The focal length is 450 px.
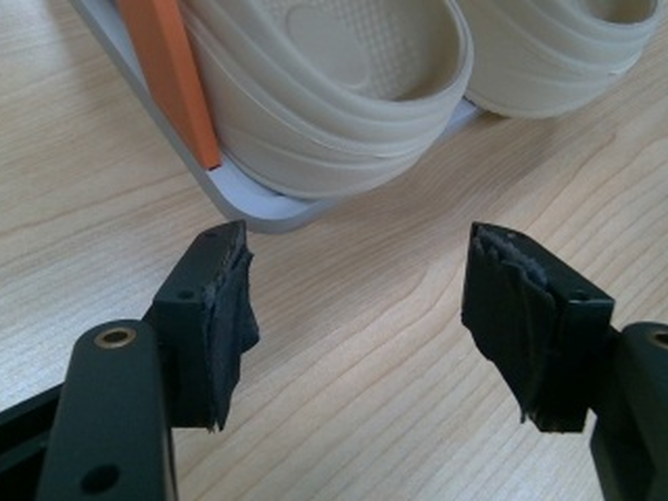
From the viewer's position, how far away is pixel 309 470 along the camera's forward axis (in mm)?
145

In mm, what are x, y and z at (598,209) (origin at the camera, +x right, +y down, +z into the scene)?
(131, -20, 231)

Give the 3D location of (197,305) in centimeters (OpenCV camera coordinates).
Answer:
(-2.2, 0.9, 7.1)

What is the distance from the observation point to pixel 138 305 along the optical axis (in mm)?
148

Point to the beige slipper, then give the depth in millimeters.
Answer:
(330, 94), 127 millimeters

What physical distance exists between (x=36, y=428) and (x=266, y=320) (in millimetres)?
97

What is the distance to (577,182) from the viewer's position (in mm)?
234

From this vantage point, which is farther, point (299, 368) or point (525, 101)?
point (525, 101)

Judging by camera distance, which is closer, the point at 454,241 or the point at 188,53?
the point at 188,53

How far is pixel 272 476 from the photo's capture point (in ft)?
0.462

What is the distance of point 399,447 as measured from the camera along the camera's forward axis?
6.16 inches

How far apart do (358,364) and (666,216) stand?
0.638 feet

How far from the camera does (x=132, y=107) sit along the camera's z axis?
0.174 m

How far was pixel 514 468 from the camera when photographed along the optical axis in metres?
0.166

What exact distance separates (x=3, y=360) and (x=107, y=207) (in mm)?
58

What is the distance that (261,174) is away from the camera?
0.523 ft

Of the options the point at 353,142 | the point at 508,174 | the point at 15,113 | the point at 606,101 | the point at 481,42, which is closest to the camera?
the point at 353,142

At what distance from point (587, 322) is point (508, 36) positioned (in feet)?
0.486
